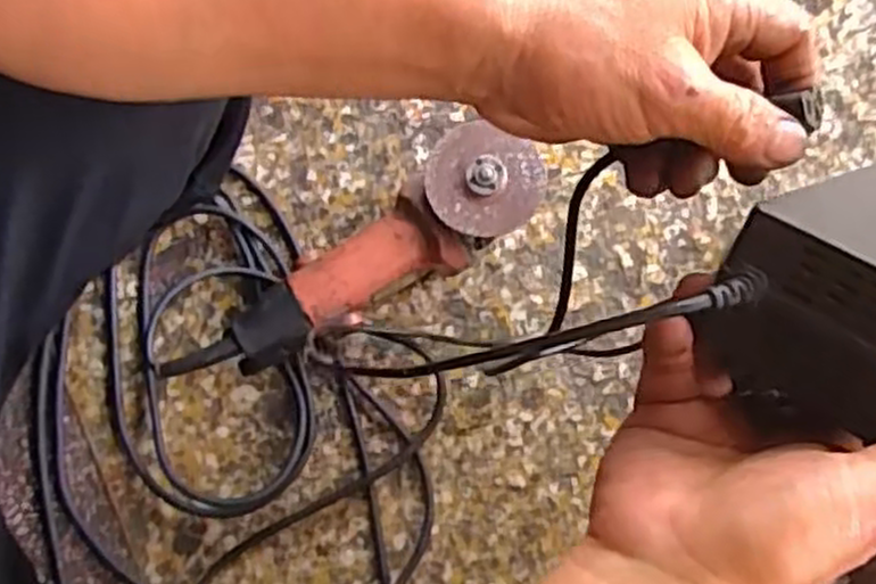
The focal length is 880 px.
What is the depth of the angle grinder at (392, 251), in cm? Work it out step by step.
Endpoints: (165, 378), (483, 121)
Actual size ≈ 31.2 cm
Size in the image = √((483 − 165)² + (378 − 121)²) = 409 px
Depth = focal length × actual size ÷ size in the image = 880 × 31.2 ÷ 409 = 67.1 cm
